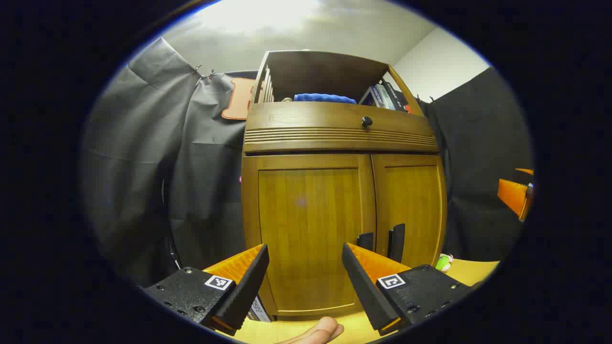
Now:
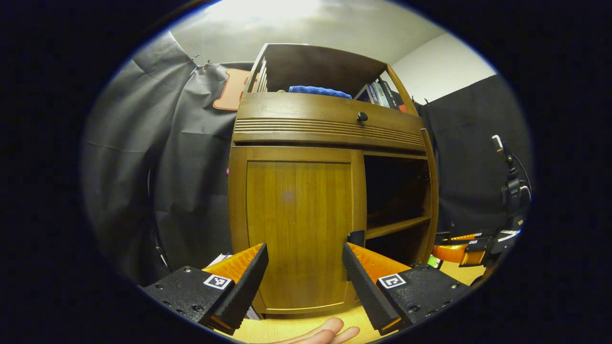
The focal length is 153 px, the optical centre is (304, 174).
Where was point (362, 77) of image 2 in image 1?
[365, 80]
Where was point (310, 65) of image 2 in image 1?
[313, 71]
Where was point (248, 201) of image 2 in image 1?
[261, 208]
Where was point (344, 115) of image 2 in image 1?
[349, 120]
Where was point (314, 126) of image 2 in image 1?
[320, 134]
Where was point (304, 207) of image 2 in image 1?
[314, 212]
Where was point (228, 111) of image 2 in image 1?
[237, 120]
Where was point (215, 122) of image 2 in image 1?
[225, 131]
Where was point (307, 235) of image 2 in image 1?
[318, 239]
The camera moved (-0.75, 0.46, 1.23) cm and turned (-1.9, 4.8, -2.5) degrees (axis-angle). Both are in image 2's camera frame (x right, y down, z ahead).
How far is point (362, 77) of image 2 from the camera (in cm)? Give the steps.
Match in image 1: (365, 80)
Lens distortion: too large to triangulate
Depth by eye ≈ 59.0 cm
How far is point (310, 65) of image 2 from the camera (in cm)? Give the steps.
Match in image 1: (313, 71)
Lens distortion: too large to triangulate
Depth by eye ≈ 53.6 cm
